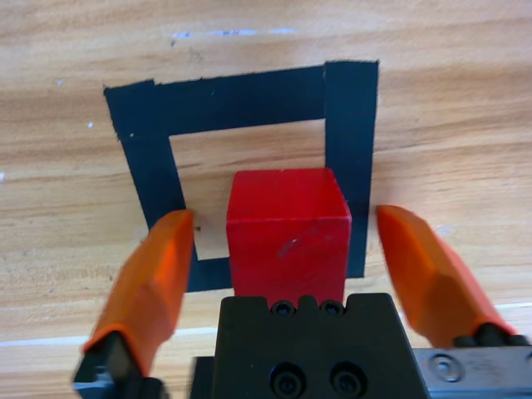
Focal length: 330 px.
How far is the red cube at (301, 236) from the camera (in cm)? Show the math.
Actual size: about 3.9 cm
Edge pixels: (228, 239), (349, 235)
Size in the image = sqrt((349 - 228)^2 + (239 - 235)^2) = 121 px
Depth = focal length * actual size / size in the image = 330 * 3.9 / 121 = 10.6 cm
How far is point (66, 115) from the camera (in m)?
0.126
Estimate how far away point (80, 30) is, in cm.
11.2
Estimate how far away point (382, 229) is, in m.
0.135
